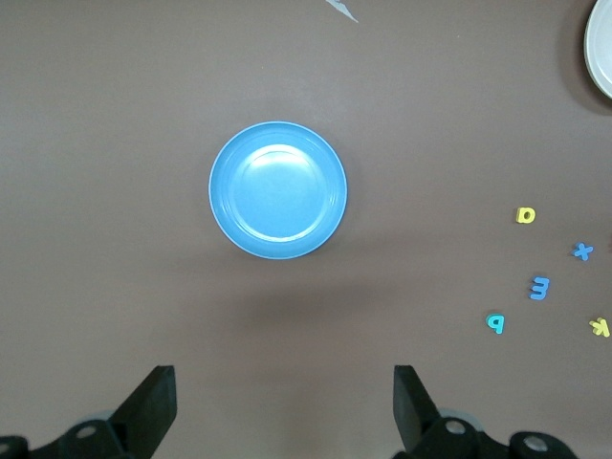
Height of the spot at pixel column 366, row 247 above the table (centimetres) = 0
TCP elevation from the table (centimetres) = 41
